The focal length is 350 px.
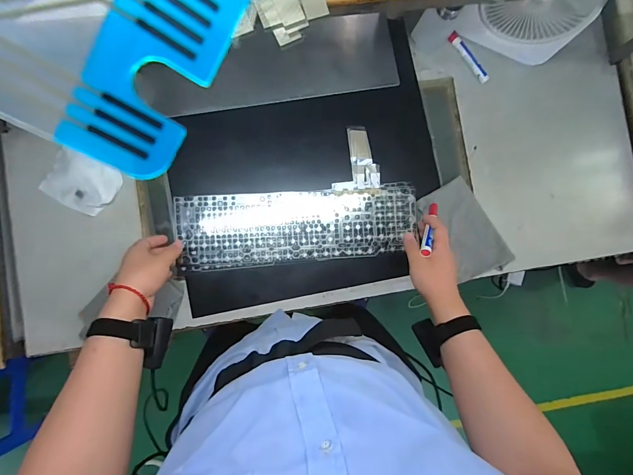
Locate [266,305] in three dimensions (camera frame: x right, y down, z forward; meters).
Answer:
(-0.088, 0.121, 0.614)

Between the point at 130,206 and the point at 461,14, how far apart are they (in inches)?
26.85

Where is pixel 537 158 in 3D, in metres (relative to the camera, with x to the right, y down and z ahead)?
(0.439, -0.158, 0.690)

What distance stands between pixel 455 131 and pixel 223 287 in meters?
0.53

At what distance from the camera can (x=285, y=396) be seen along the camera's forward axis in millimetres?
315

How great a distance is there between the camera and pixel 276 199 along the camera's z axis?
62.5 cm

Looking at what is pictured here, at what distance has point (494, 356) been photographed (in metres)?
0.45

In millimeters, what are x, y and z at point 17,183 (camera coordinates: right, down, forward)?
(-509, -91, 590)

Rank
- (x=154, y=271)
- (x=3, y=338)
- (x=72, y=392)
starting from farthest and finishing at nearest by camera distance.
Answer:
(x=3, y=338), (x=154, y=271), (x=72, y=392)

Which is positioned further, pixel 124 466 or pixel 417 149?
pixel 417 149

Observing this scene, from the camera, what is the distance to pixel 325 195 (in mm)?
632

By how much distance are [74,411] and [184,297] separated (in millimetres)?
257

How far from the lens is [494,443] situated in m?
0.41

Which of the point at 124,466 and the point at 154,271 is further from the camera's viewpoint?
the point at 154,271

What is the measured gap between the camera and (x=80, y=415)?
1.152 feet

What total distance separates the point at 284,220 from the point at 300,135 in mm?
164

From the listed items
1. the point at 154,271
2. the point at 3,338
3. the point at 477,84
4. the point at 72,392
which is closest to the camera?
the point at 72,392

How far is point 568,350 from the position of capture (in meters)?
1.79

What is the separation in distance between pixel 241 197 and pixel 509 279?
35.90 inches

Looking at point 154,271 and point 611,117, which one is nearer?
point 154,271

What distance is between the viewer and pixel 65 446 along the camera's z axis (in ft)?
1.09

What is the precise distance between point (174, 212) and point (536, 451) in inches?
23.90

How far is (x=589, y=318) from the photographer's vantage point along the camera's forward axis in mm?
1724
